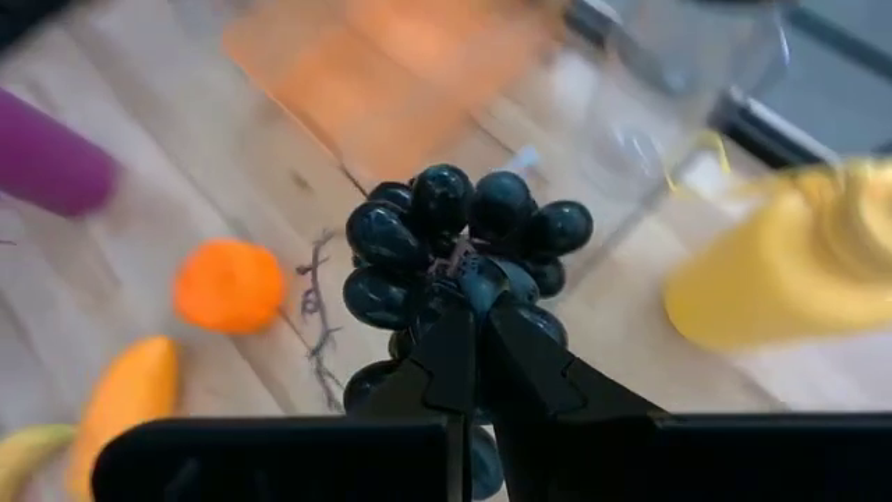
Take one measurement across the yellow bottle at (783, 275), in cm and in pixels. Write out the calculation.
True size ~ 7.5 cm
Opposite edges: (772, 192), (792, 340)
Size in the image = sqrt((792 - 772)**2 + (340 - 192)**2) = 149 px
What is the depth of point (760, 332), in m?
0.24
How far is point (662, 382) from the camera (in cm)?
31.9
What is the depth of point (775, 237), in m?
0.21
